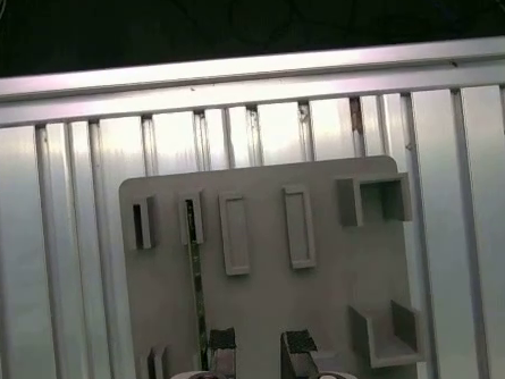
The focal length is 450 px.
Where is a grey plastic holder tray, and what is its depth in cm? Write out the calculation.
Position in the image: (302, 239)
Edge pixels: (132, 317), (407, 291)
Apparent size = sqrt((407 - 132)**2 + (317 - 291)**2) = 276 px
Physical size ~ 20.4 cm
Distance from the camera = focal length * physical size / apparent size = 450 * 20.4 / 276 = 33.3 cm
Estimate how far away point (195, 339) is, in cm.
32.4
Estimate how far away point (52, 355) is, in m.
0.332
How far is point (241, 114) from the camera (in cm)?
34.2
